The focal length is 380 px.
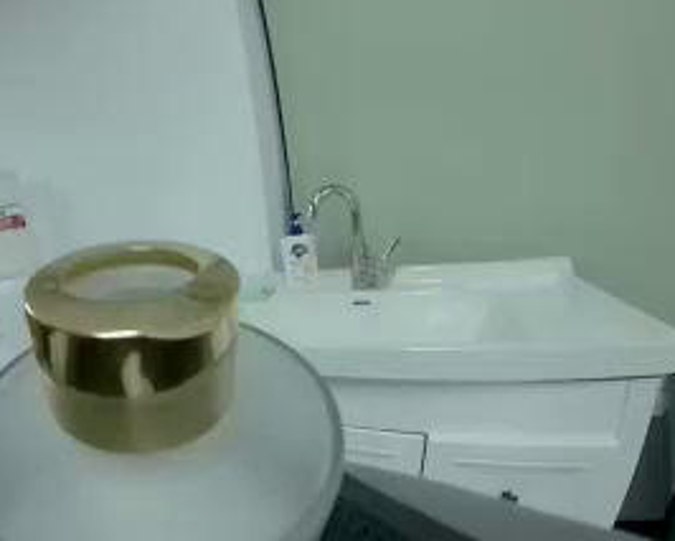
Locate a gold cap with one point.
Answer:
[138, 339]

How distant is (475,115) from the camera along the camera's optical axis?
3.707ft

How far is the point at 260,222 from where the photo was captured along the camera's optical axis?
1.113 metres

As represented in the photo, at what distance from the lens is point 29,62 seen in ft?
3.848

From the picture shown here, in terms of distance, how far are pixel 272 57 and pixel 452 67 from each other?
0.553m

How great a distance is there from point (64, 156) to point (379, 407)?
1.437 metres

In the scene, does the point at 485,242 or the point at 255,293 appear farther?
the point at 485,242

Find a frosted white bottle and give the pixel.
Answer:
(148, 481)

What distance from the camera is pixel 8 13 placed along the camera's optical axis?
1152mm

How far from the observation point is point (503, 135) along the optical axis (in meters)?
1.128

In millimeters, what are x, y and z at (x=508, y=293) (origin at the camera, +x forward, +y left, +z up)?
(961, -404, -51)

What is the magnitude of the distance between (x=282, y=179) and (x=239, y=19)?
513 mm

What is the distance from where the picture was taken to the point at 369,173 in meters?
1.206

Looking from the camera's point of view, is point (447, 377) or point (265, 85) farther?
point (265, 85)

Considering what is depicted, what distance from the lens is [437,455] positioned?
0.613 meters

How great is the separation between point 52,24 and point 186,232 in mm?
1127

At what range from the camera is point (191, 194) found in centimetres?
113.8

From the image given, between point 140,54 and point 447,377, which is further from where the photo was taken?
point 140,54

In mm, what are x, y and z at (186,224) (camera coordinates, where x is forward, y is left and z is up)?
(1161, 469, 151)
